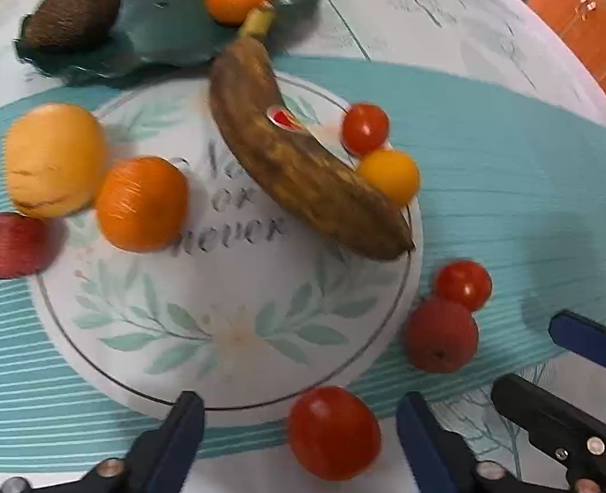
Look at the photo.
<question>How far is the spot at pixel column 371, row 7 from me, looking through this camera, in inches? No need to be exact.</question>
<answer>11</answer>
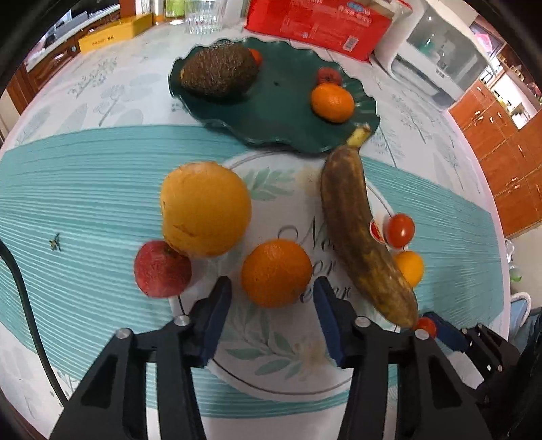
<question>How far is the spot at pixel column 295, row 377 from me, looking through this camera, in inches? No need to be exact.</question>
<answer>4</answer>
